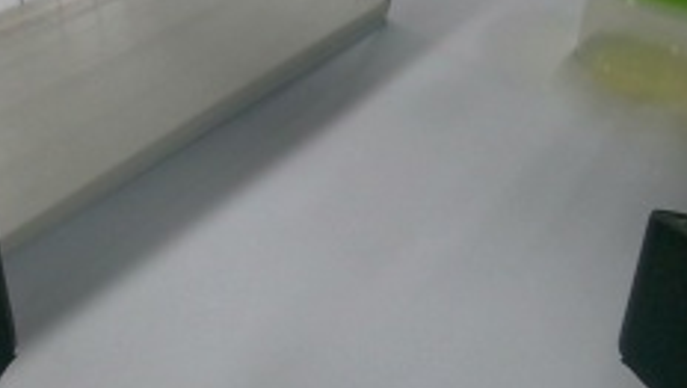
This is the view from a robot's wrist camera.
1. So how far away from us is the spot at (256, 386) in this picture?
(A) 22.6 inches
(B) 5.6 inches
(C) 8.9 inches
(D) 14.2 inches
C
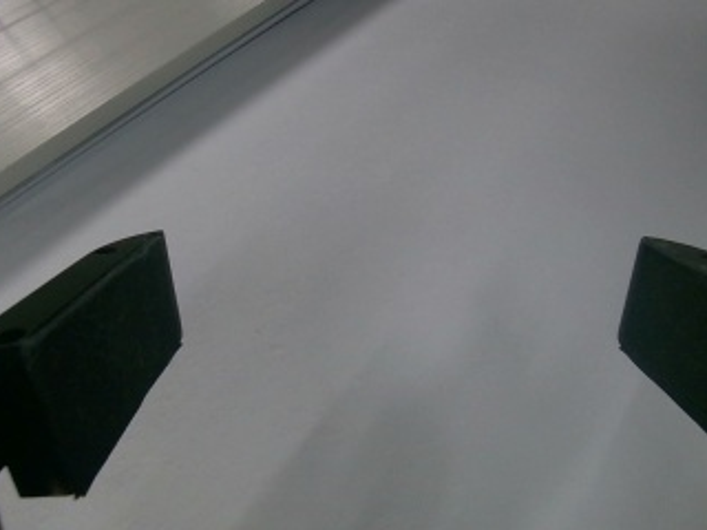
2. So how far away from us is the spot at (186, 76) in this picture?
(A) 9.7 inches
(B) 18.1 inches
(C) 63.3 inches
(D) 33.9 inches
A
